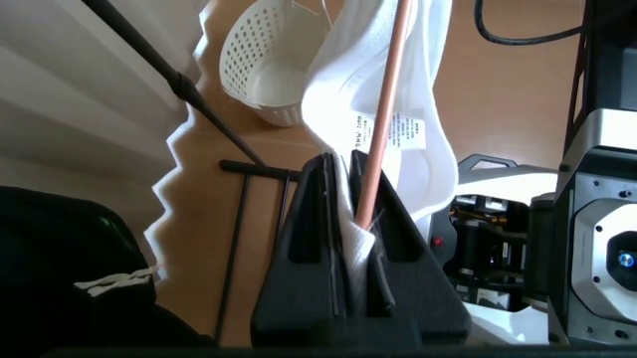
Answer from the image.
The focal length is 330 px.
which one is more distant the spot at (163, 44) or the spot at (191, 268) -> The spot at (191, 268), I'd say.
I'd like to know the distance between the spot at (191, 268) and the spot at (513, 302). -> Just about 1154 mm.
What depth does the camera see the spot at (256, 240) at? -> The depth is 1248 mm.
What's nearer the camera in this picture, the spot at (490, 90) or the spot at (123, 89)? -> the spot at (123, 89)
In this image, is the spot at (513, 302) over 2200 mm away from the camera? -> No.
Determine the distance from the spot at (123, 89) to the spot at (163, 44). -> That's roughly 234 mm.
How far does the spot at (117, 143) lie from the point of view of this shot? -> That's 963 mm.
